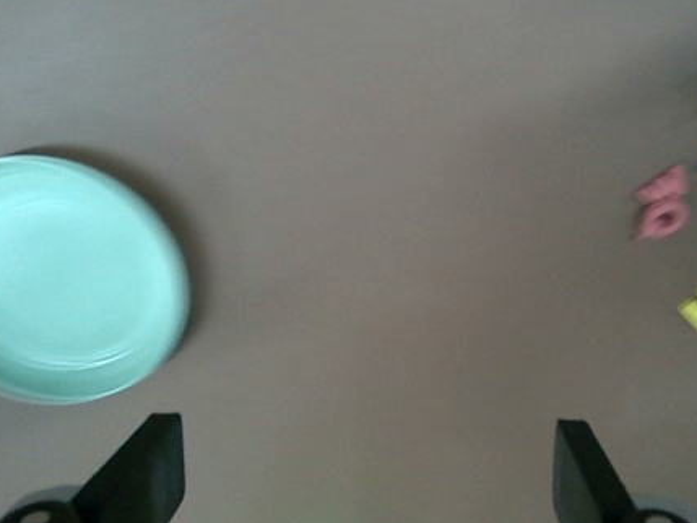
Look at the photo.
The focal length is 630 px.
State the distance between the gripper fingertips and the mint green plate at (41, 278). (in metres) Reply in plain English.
From the fingertips, the distance to the mint green plate comes to 0.415 metres.
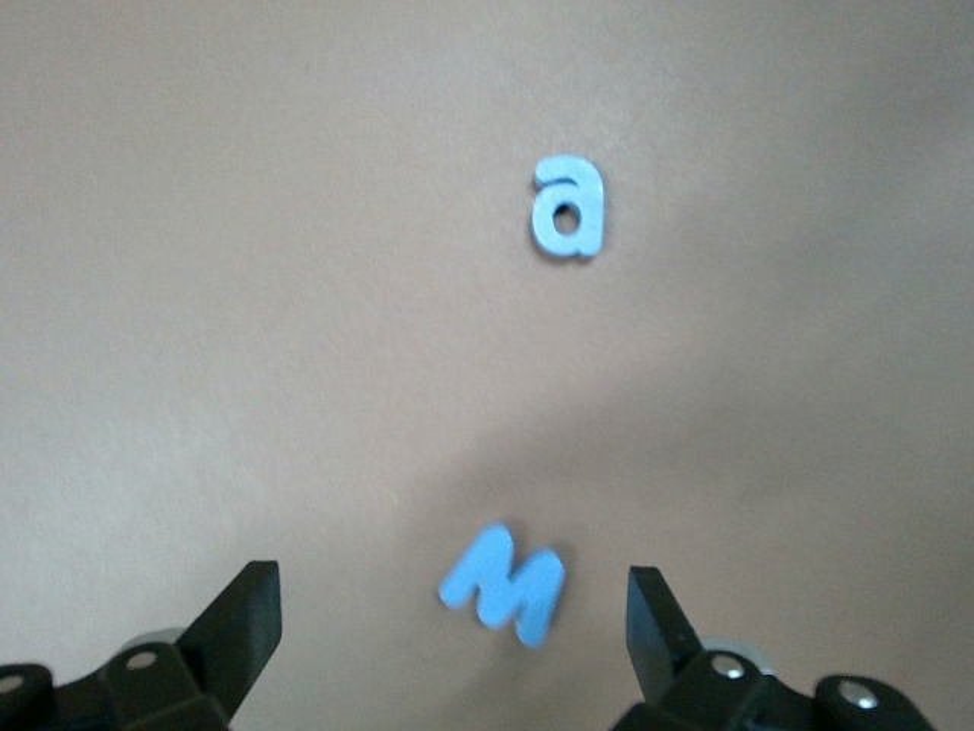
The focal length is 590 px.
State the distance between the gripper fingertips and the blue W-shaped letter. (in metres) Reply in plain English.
From the fingertips, the distance to the blue W-shaped letter comes to 0.044 metres.
